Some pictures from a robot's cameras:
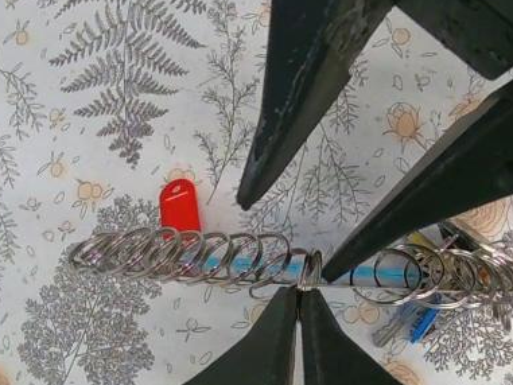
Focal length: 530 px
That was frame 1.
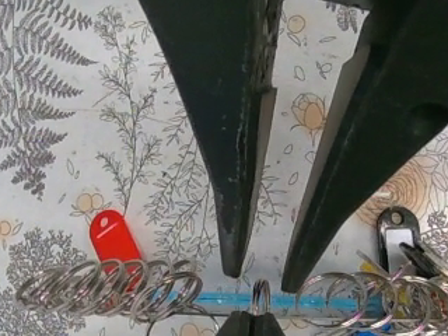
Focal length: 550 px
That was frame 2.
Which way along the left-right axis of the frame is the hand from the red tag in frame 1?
right
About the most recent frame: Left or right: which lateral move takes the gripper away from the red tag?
right
